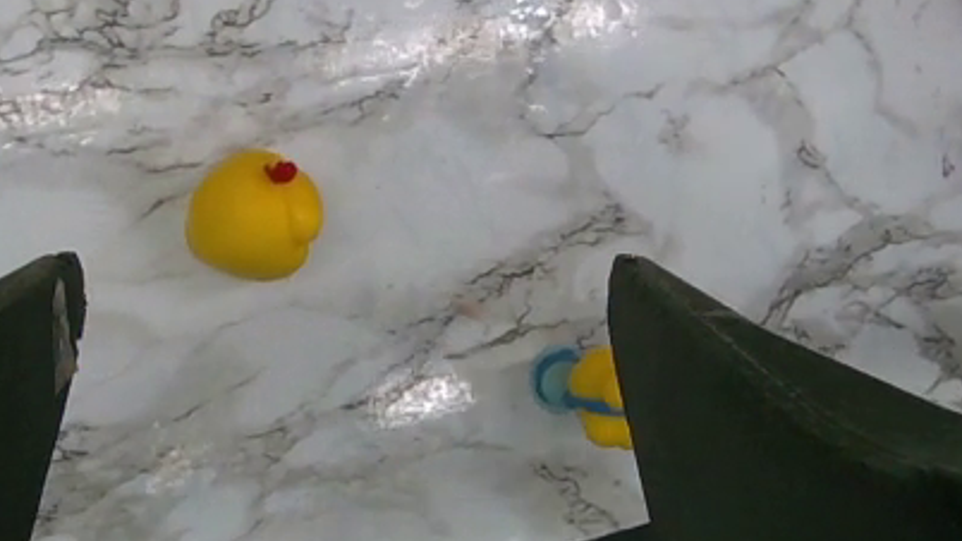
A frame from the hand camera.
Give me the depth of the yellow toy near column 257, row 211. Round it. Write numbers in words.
twenty-six centimetres

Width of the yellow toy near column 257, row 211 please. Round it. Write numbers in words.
four centimetres

